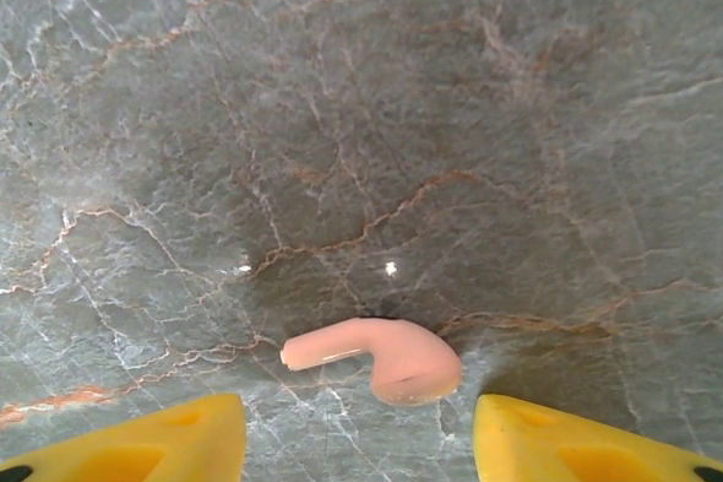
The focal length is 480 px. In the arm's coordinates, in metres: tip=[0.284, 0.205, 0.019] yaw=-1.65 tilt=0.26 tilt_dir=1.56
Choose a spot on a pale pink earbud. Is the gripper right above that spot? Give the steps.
Pale pink earbud: at (380, 362)
Spot straight below the gripper: (365, 398)
Gap right in the picture ≈ 0.004 m
Gap up in the picture ≈ 0.014 m
Picture right, in the arm's axes = (cos(yaw), sin(yaw)) = (cos(-1.65), sin(-1.65)) = (-0.079, -0.997)
Picture up, in the arm's axes = (-sin(yaw), cos(yaw)) = (0.997, -0.079)
Move = gap right · picture right + gap up · picture up = 0.004 · (-0.079, -0.997) + 0.014 · (0.997, -0.079) = (0.014, -0.005) m
New position = tip + move = (0.284, 0.205) + (0.014, -0.005) = (0.298, 0.200) m
Length of the move = √(0.014² + (-0.005)²) = 0.015 m
Lined up (within 0.02 m)? 0.015 < 0.02, so yes
